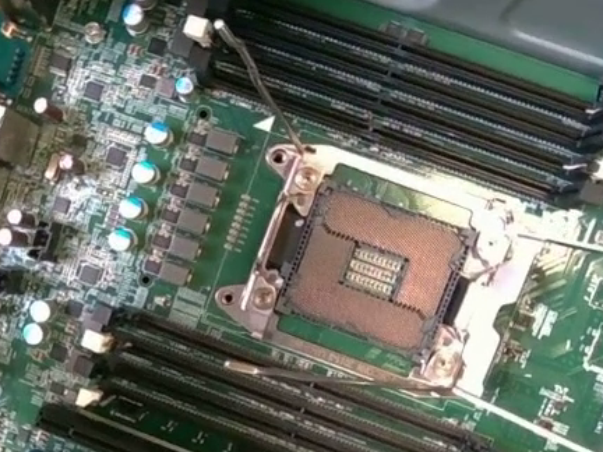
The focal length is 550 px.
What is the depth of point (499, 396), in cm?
20.5
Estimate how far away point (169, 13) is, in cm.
20.7
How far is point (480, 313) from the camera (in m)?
0.196
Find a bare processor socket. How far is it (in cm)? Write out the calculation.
Location: (377, 268)
Edges: (267, 227), (500, 309)
Size in pixels = √((500 - 267)² + (309 - 227)²) = 247 px
Actual size ≈ 8.7 cm
Depth = focal length × actual size / size in pixels = 550 × 8.7 / 247 = 19.4 cm
